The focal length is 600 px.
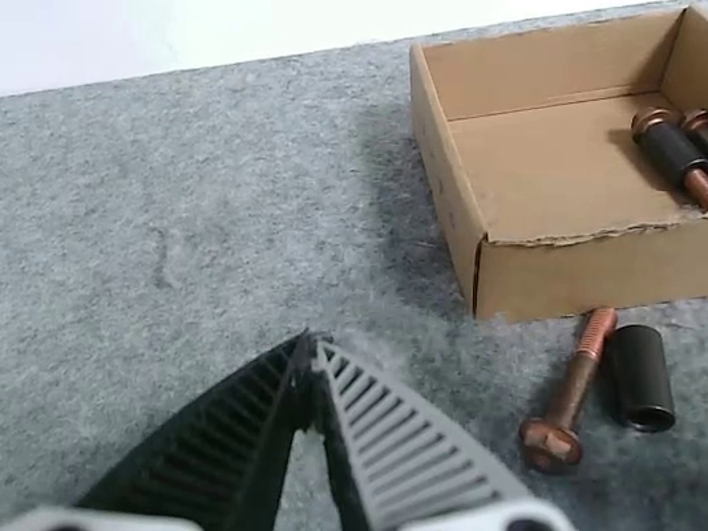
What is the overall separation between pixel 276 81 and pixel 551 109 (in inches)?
7.19

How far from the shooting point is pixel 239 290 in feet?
0.900

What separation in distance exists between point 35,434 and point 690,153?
306 mm

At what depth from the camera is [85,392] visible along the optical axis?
0.797ft

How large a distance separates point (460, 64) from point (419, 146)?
1.91 inches

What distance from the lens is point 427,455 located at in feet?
0.309

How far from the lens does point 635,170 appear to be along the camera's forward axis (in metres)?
0.301

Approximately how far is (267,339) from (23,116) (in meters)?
0.291

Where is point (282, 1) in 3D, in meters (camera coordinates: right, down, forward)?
(-0.050, -0.184, 0.414)

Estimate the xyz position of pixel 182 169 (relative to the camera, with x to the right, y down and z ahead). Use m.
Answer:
(-0.101, -0.057, 0.348)

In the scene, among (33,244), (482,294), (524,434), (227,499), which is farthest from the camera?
(33,244)

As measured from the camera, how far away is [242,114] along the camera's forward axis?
38.5 centimetres

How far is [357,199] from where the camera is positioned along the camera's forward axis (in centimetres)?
31.1

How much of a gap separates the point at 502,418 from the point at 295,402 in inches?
4.67

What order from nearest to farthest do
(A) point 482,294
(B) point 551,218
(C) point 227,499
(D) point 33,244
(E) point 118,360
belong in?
(C) point 227,499
(A) point 482,294
(E) point 118,360
(B) point 551,218
(D) point 33,244

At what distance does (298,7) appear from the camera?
1.370 feet

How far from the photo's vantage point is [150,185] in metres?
0.341

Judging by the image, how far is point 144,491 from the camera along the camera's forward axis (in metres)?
0.085

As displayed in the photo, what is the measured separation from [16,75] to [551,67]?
37.4 cm

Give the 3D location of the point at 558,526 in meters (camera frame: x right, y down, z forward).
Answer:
(0.025, 0.032, 0.076)

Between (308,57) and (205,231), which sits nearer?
(205,231)

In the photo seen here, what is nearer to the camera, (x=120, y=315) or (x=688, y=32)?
(x=120, y=315)
